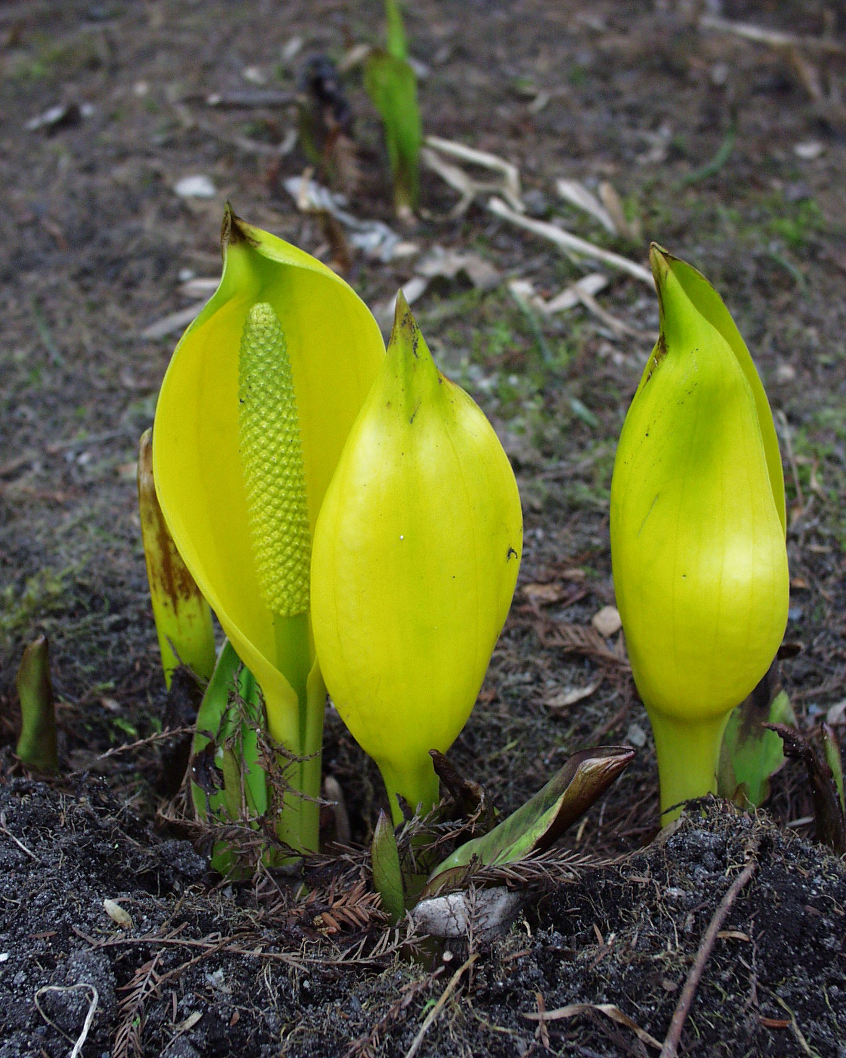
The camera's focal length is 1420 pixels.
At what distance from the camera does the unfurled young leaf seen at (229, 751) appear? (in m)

around 0.537 m

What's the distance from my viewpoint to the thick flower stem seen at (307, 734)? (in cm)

around 54.0 cm

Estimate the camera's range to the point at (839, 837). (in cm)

around 53.5 cm

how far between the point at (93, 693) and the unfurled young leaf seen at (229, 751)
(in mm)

around 157 mm

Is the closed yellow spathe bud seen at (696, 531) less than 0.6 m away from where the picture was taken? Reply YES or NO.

YES

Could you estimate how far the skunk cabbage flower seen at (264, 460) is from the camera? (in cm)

around 48.4 cm

